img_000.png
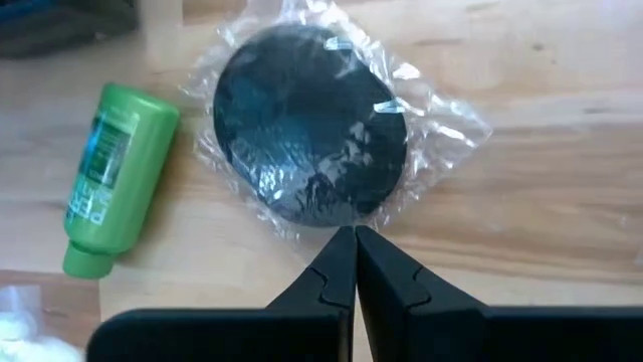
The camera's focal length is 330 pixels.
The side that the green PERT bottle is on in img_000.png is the left.
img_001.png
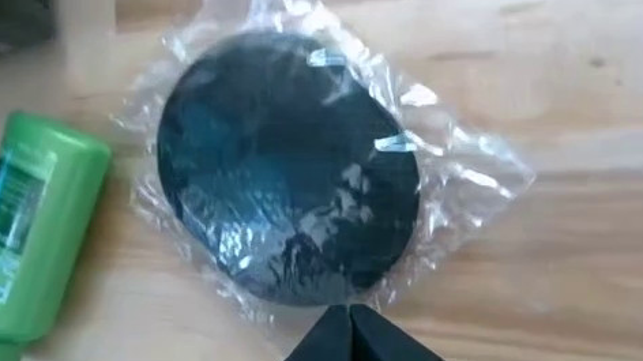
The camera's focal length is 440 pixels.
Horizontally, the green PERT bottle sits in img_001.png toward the left.
